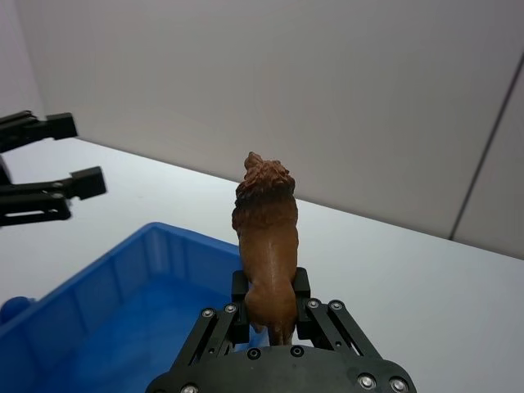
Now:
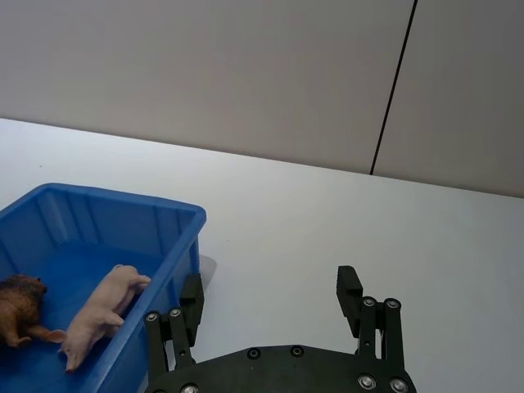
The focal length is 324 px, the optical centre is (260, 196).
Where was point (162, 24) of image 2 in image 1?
[259, 82]
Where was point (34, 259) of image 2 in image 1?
[134, 287]
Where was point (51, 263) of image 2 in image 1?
[146, 291]
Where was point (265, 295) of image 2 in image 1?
hidden
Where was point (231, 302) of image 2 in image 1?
hidden
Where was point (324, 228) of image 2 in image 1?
[397, 293]
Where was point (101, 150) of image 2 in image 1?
[191, 186]
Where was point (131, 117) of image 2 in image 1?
[219, 158]
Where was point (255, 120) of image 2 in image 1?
[334, 173]
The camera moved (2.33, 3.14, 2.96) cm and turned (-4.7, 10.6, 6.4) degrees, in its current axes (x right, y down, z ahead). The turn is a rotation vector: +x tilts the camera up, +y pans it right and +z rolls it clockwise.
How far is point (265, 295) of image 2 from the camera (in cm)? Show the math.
In image 1: hidden, so can't triangulate
Depth by eye ≈ 31.9 cm
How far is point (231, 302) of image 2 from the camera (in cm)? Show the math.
In image 1: hidden, so can't triangulate
Depth by eye ≈ 31.0 cm
